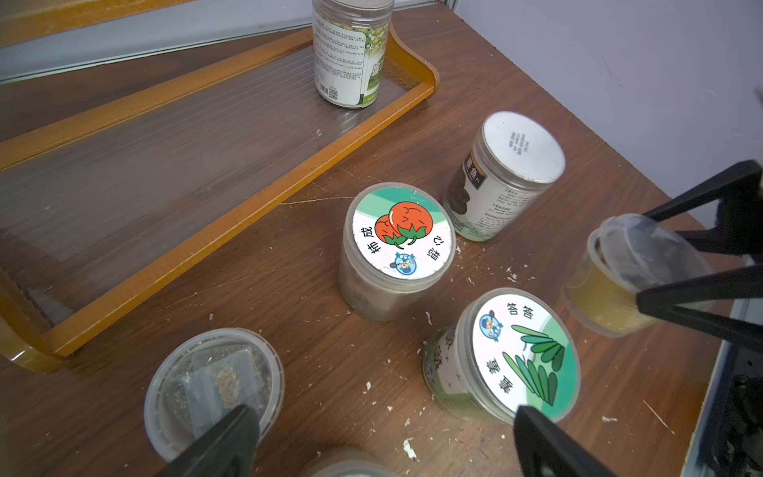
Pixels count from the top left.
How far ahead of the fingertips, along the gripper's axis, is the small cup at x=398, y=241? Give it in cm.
roughly 11.2 centimetres

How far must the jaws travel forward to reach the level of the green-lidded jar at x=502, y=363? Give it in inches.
roughly 2.4 inches

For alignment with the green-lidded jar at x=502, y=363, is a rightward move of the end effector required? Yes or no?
yes

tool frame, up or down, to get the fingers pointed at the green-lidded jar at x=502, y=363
down

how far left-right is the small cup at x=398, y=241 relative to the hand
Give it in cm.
right 1.2 centimetres

